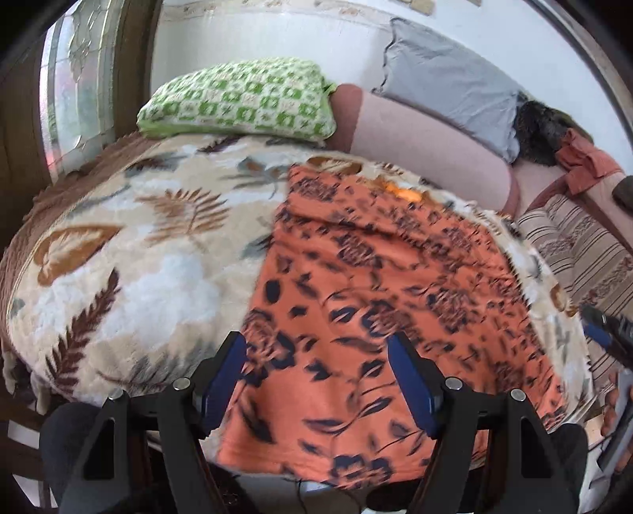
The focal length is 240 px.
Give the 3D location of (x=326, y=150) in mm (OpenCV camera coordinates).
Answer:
(31, -336, 612)

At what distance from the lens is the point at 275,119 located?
0.485 meters

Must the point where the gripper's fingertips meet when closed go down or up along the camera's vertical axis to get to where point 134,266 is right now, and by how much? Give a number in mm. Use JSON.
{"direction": "up", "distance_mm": 41}

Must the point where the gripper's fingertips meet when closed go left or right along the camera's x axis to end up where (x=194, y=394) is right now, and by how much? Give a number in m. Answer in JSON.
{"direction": "left", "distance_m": 0.041}

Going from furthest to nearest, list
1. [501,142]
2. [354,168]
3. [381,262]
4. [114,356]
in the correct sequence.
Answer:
[501,142], [354,168], [381,262], [114,356]

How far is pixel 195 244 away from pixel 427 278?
0.301 meters

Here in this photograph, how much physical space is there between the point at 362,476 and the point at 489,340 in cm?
24.2

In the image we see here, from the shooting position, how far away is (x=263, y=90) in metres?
0.454

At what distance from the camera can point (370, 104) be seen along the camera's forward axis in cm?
60.6

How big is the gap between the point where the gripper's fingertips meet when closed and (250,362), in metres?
0.078

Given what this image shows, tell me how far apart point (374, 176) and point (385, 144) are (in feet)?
0.606

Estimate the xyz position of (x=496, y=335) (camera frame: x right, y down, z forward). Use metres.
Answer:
(0.261, 0.091, 0.269)

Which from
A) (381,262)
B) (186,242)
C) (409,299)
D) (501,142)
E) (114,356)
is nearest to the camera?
(114,356)

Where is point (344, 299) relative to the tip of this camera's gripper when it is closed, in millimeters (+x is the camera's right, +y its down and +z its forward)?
(30, -7, 116)

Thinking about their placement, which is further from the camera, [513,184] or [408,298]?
[513,184]

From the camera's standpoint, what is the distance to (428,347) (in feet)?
0.747

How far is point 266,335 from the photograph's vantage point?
0.194 meters

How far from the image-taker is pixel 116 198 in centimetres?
27.8

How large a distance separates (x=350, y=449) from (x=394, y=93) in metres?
0.918

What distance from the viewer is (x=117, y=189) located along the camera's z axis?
0.295 metres

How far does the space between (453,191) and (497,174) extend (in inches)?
9.03

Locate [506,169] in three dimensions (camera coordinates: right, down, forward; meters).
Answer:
(0.747, -0.398, 0.665)

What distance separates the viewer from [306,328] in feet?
0.700

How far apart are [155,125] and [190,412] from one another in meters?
0.643

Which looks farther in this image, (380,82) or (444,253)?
(380,82)

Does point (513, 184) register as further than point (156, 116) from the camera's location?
Yes

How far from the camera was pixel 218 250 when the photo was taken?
253 millimetres
